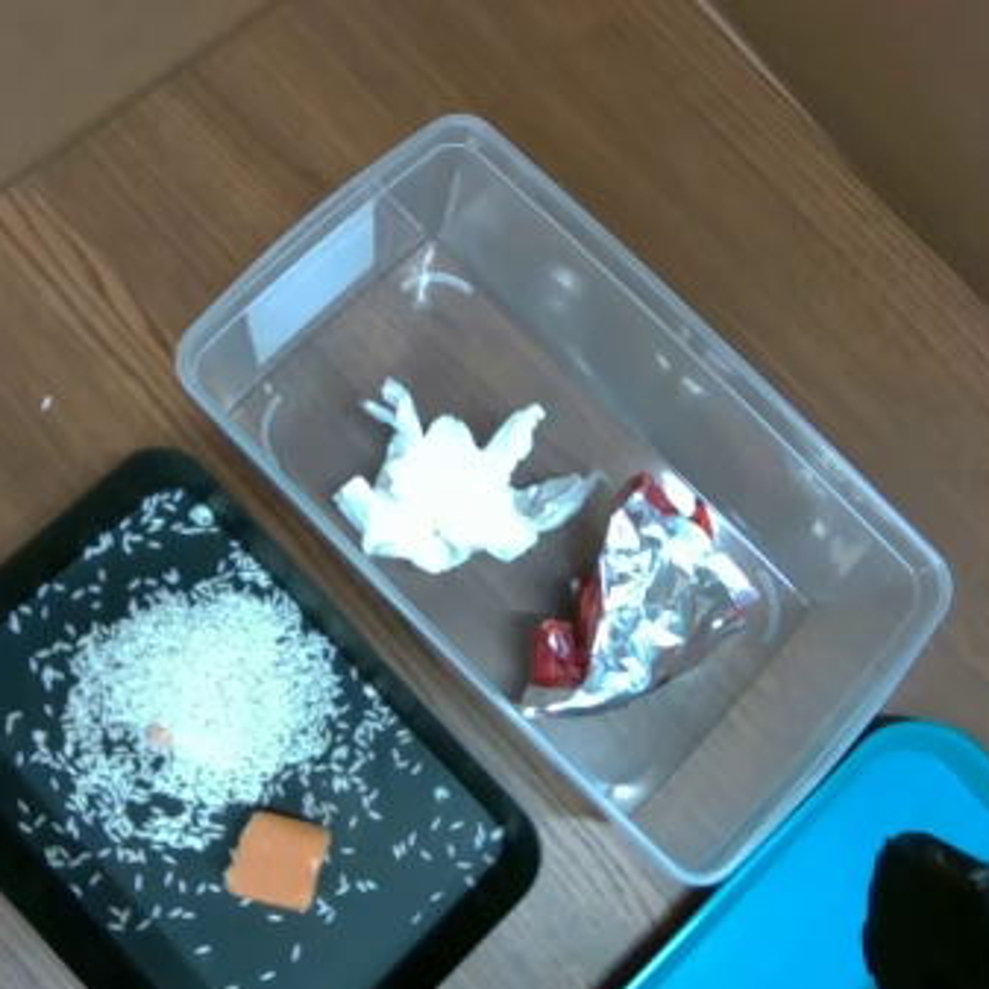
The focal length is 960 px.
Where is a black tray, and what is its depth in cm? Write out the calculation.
Location: (336, 972)
Edges: (43, 935), (363, 641)
Size in pixels = sqrt((363 - 43)^2 + (935 - 641)^2) = 435 px
Actual size: about 19.8 cm
Distance = focal length * actual size / size in pixels = 960 * 19.8 / 435 = 43.7 cm
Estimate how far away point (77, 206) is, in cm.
50.8
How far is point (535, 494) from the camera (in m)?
0.467
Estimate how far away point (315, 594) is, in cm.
47.9
